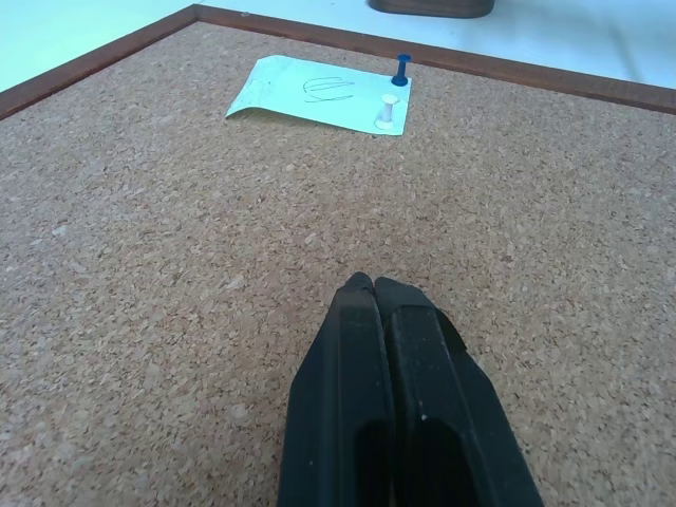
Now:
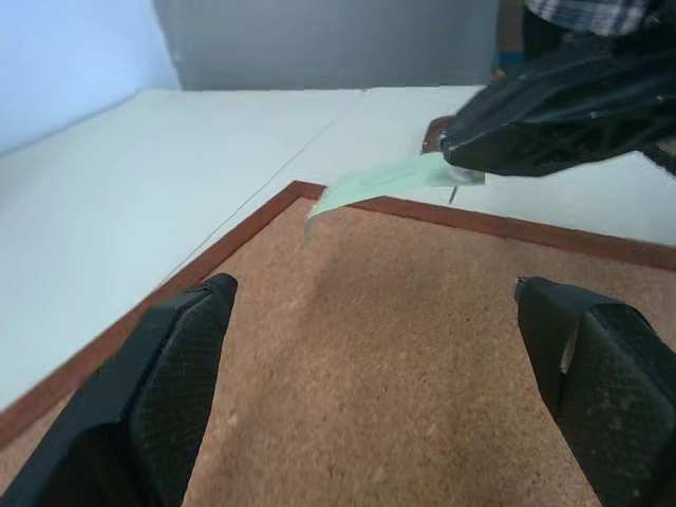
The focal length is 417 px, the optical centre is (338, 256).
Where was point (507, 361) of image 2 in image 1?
[412, 176]
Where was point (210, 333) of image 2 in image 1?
on the gripper
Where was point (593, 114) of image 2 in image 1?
moved
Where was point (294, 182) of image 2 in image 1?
[193, 5]
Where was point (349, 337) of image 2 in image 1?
[228, 150]
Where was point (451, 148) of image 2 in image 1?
moved
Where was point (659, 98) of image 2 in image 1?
moved
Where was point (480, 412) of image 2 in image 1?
[371, 222]
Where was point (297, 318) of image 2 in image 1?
[168, 132]
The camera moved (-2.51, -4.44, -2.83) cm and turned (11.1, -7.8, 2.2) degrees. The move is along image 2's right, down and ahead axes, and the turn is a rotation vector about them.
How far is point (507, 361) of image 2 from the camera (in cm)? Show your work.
In image 1: (412, 176)
Lens distortion: small
With the camera's turn undone = (412, 176) rotated by (-11.1, 7.8, -2.2) degrees = (469, 253)
Parallax in y = 253 - 361 = -108 px
Pixels from centre = 253 - 256 = -3 px
Depth = (focal length × move down - pixels from centre × move ahead) / parallax = (417 × (-4.44) - (-3) × (-2.83)) / (-108) = (-1851.48 - 8.49) / (-108) = -1859.97 / (-108) = 17.2 cm
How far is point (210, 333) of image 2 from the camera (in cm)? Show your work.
In image 1: it moves with the camera, so can't triangulate
Estimated depth ≈ 8.6 cm
